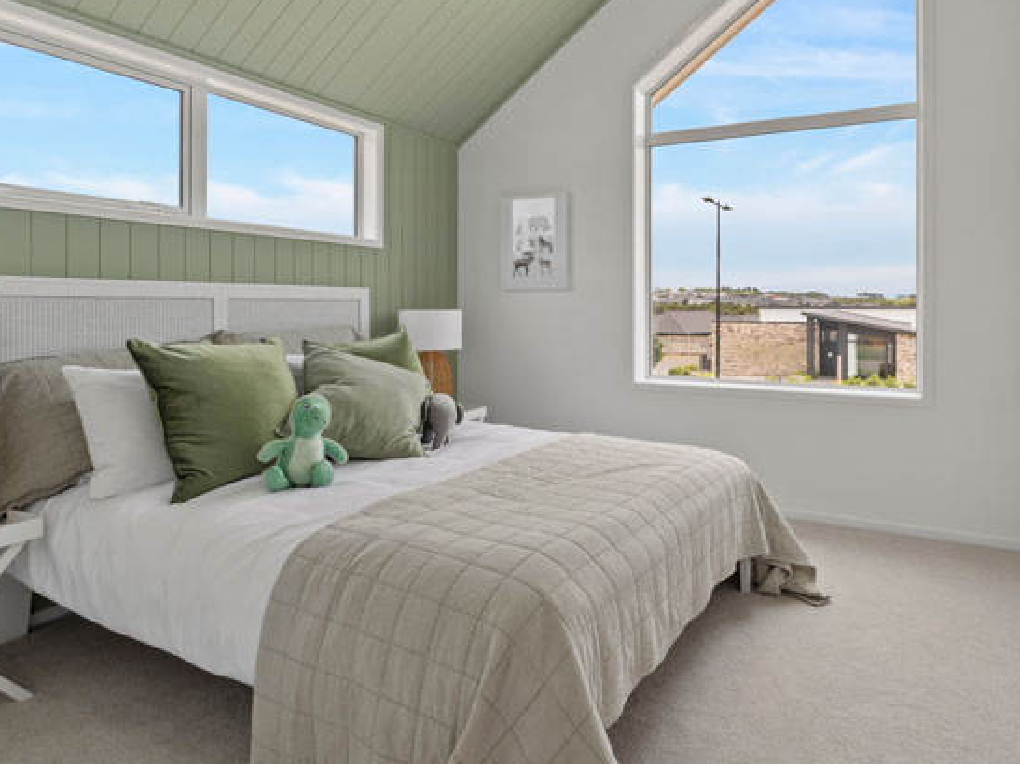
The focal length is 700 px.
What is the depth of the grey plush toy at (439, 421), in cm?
284.6
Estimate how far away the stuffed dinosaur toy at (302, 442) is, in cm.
221.9
